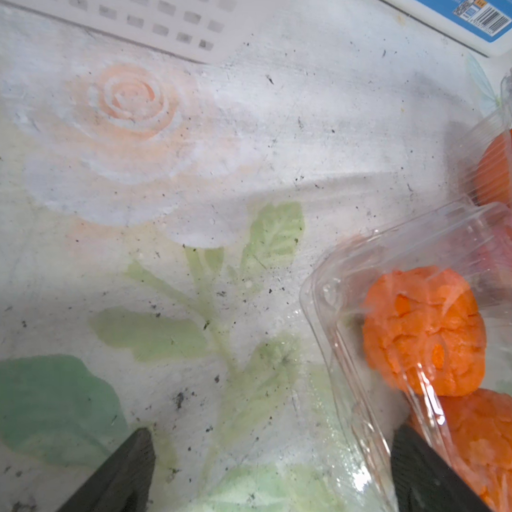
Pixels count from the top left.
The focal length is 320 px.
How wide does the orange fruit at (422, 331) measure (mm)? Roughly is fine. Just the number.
62

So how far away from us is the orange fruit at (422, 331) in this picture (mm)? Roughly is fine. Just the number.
151

